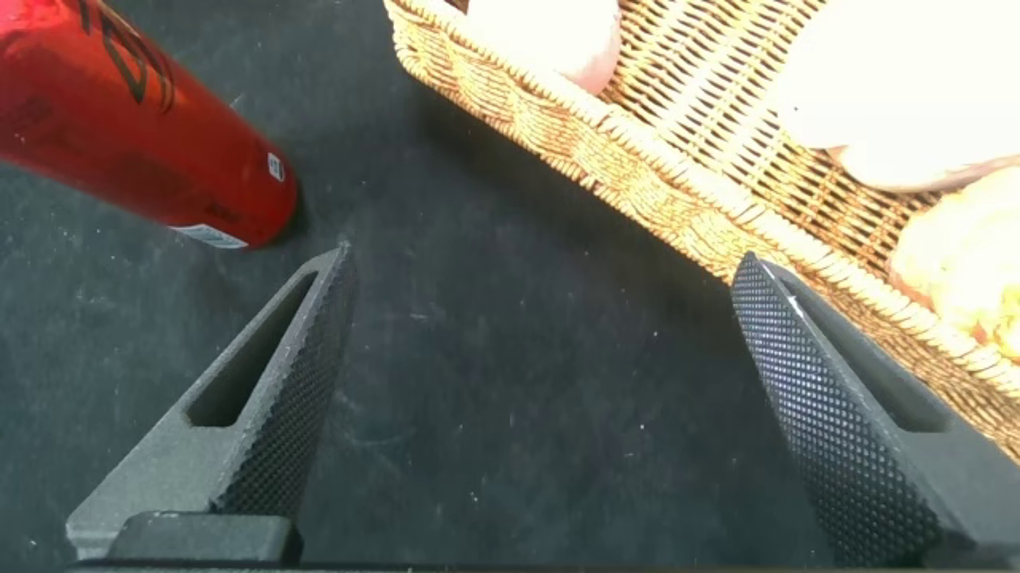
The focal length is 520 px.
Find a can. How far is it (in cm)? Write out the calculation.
Pixel: (136, 136)
Endpoints: (108, 201), (167, 57)
Size in pixels = √((167 − 108)² + (201 − 57)²) = 156 px
True size ≈ 5.1 cm
Distance = focal length × true size ÷ size in pixels = 520 × 5.1 ÷ 156 = 17.0 cm
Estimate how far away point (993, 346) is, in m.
0.158
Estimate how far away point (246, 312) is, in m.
0.243
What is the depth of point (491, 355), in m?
0.229
